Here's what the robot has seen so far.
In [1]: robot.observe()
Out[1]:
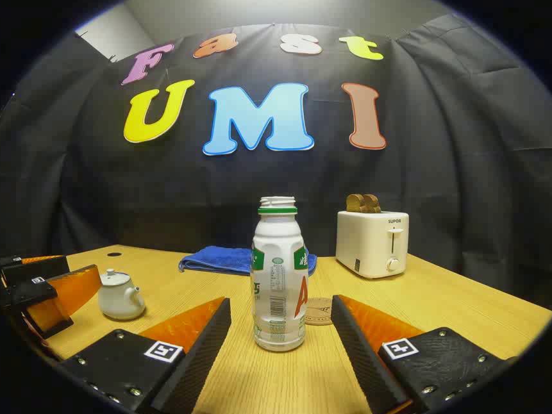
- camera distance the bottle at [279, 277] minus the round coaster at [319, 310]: -4.1in.
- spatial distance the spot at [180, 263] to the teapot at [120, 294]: 11.2in.
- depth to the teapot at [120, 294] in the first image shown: 7.3in.
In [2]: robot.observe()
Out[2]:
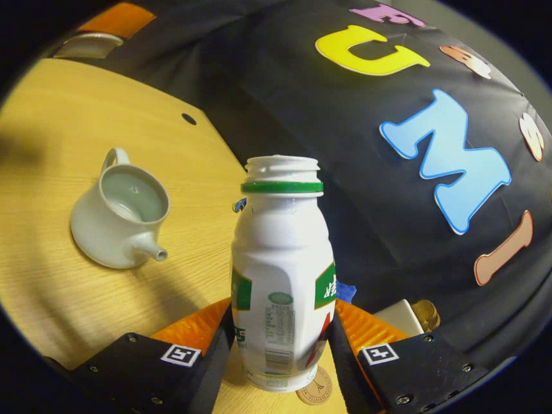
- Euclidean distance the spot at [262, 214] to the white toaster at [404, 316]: 17.7in.
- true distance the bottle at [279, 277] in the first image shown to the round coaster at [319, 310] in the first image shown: 6.6in.
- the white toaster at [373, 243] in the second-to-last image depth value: 15.1in.
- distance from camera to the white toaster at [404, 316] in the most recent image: 12.2in.
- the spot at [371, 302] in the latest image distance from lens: 17.3in.
